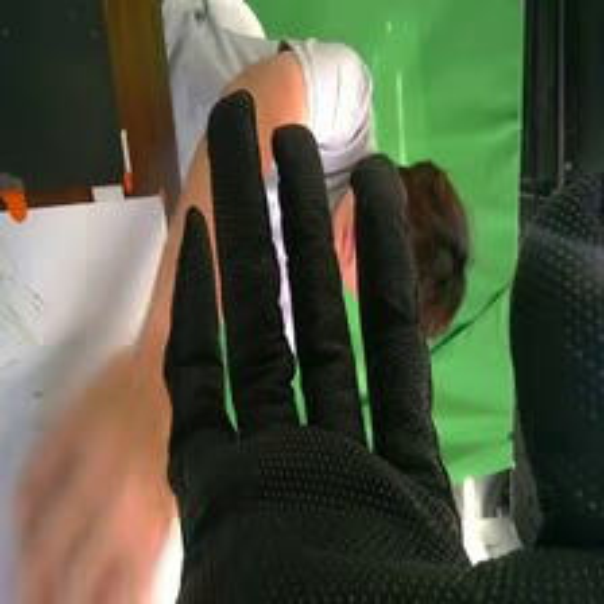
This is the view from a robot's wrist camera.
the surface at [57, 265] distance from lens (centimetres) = 23
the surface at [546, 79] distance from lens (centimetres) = 213
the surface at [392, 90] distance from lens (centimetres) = 124
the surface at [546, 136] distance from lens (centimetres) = 216
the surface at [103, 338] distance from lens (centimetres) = 27
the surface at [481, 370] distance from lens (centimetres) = 136
